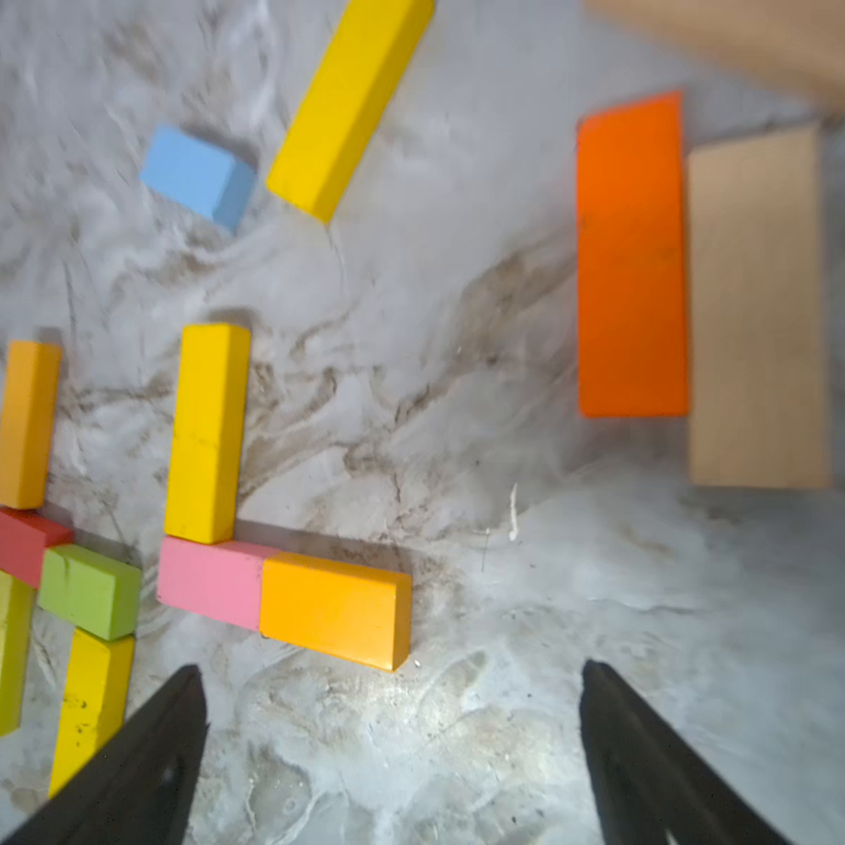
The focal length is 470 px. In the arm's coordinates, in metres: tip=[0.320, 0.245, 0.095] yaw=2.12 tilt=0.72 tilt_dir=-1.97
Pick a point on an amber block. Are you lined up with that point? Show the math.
Amber block: at (336, 609)
Going straight down, the gripper lands at: (500, 599)
Offset right in the picture: about -0.058 m
Offset up in the picture: about -0.007 m
Picture right, in the arm's axes = (cos(yaw), sin(yaw)) = (cos(2.12), sin(2.12)) = (-0.522, 0.853)
Picture up, in the arm's axes = (-sin(yaw), cos(yaw)) = (-0.853, -0.522)
Move = offset right * picture right + offset up * picture up = -0.058 * (-0.522, 0.853) + (-0.007) * (-0.853, -0.522) = (0.036, -0.046) m
New position = tip + move = (0.320, 0.245) + (0.036, -0.046) = (0.356, 0.199) m
Length of the move = sqrt(0.036^2 + (-0.046)^2) = 0.058 m
Lined up (within 0.02 m)? 0.058 >= 0.02, so no
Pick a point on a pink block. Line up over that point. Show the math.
Pink block: at (207, 585)
Going straight down, the gripper lands at: (500, 599)
Offset right in the picture: about -0.122 m
Offset up in the picture: about -0.005 m (as if seen from straight overhead; perspective puts the point's pixel above the landing spot)
Picture right, in the arm's axes = (cos(yaw), sin(yaw)) = (cos(2.12), sin(2.12)) = (-0.522, 0.853)
Picture up, in the arm's axes = (-sin(yaw), cos(yaw)) = (-0.853, -0.522)
Move = offset right * picture right + offset up * picture up = -0.122 * (-0.522, 0.853) + (-0.005) * (-0.853, -0.522) = (0.068, -0.101) m
New position = tip + move = (0.320, 0.245) + (0.068, -0.101) = (0.388, 0.144) m
Length of the move = sqrt(0.068^2 + (-0.101)^2) = 0.122 m
Already lined up (within 0.02 m)? 0.122 >= 0.02, so no
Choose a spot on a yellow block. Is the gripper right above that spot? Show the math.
Yellow block: at (207, 432)
Going straight down, the gripper lands at: (500, 599)
Offset right in the picture: about -0.124 m
Offset up in the picture: about 0.056 m
Picture right, in the arm's axes = (cos(yaw), sin(yaw)) = (cos(2.12), sin(2.12)) = (-0.522, 0.853)
Picture up, in the arm's axes = (-sin(yaw), cos(yaw)) = (-0.853, -0.522)
Move = offset right * picture right + offset up * picture up = -0.124 * (-0.522, 0.853) + 0.056 * (-0.853, -0.522) = (0.017, -0.135) m
New position = tip + move = (0.320, 0.245) + (0.017, -0.135) = (0.337, 0.110) m
Length of the move = sqrt(0.017^2 + (-0.135)^2) = 0.136 m
Lined up (within 0.02 m)? 0.136 >= 0.02, so no
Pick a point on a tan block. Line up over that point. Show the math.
Tan block: at (758, 307)
Going straight down, the gripper lands at: (500, 599)
Offset right in the picture: about 0.074 m
Offset up in the picture: about 0.083 m
Picture right, in the arm's axes = (cos(yaw), sin(yaw)) = (cos(2.12), sin(2.12)) = (-0.522, 0.853)
Picture up, in the arm's axes = (-sin(yaw), cos(yaw)) = (-0.853, -0.522)
Move = offset right * picture right + offset up * picture up = 0.074 * (-0.522, 0.853) + 0.083 * (-0.853, -0.522) = (-0.109, 0.020) m
New position = tip + move = (0.320, 0.245) + (-0.109, 0.020) = (0.211, 0.265) m
Length of the move = sqrt((-0.109)^2 + 0.020^2) = 0.111 m
Already lined up (within 0.02 m)? 0.111 >= 0.02, so no
